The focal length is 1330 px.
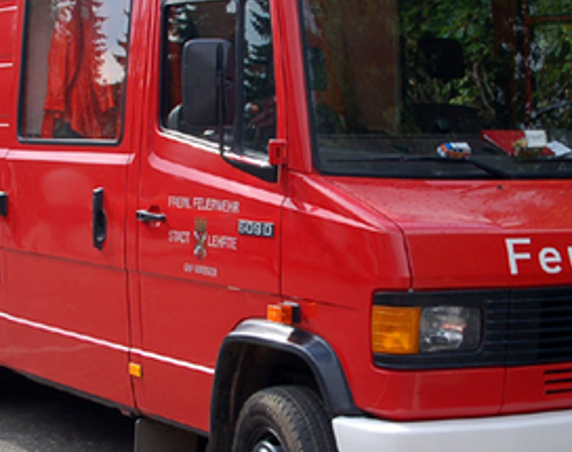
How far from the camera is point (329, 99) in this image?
16.6 feet

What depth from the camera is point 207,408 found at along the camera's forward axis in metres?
5.57

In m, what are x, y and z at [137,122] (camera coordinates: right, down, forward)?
(-0.67, -0.46, 5.96)

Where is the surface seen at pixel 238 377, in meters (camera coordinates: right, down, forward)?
(-0.19, 0.62, 5.42)

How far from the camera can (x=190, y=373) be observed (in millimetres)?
5694

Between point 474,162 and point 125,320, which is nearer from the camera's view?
point 474,162

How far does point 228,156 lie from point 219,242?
14.1 inches

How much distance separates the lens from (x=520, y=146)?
5358 millimetres

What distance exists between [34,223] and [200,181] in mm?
1640

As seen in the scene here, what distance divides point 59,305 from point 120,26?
1.47m

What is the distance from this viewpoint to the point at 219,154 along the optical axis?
212 inches

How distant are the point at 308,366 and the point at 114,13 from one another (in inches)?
85.8

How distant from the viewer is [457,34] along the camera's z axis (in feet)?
17.8

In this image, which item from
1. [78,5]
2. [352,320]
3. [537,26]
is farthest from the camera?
[78,5]

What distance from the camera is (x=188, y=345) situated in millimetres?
5701

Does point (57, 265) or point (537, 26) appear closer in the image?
point (537, 26)

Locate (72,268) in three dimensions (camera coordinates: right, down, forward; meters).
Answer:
(-1.05, 0.21, 6.53)

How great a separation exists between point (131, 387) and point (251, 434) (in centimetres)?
107

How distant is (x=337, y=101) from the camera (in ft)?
16.7

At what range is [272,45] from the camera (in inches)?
203

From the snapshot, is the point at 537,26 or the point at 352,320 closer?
the point at 352,320

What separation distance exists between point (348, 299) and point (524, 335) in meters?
0.64

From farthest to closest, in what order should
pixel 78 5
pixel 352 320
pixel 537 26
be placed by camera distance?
pixel 78 5 → pixel 537 26 → pixel 352 320
